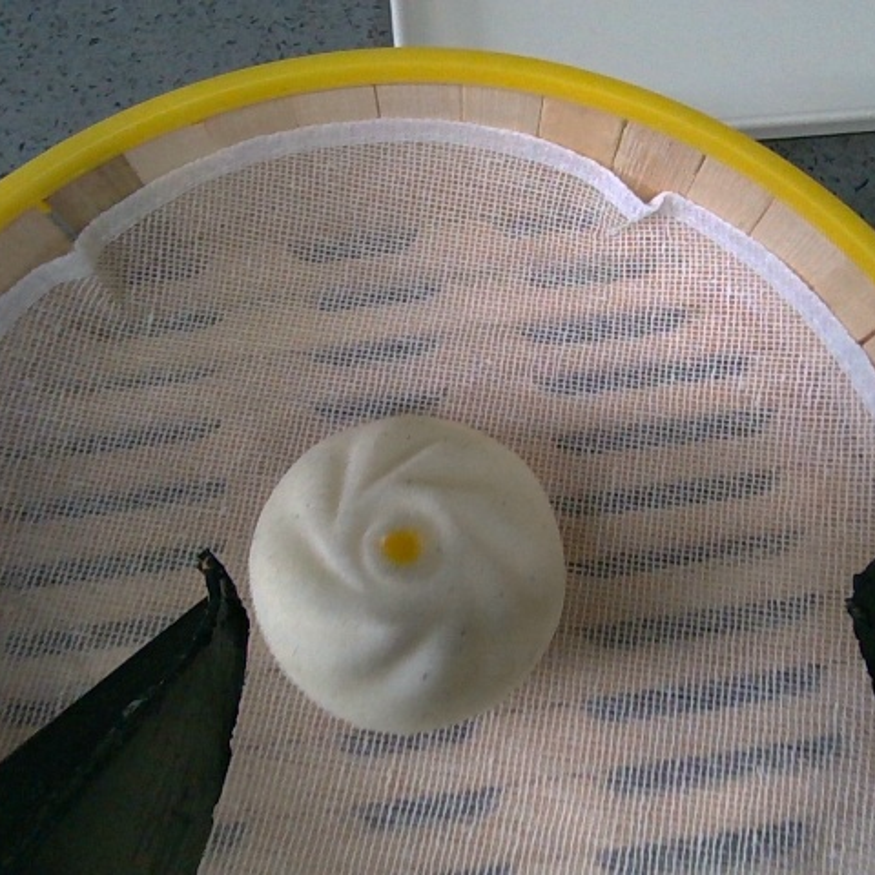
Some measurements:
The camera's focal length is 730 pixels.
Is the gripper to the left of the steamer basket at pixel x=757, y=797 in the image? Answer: yes
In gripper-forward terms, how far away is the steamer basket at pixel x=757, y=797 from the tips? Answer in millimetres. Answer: 7 mm ahead.
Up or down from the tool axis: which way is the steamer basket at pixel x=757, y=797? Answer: Go down.
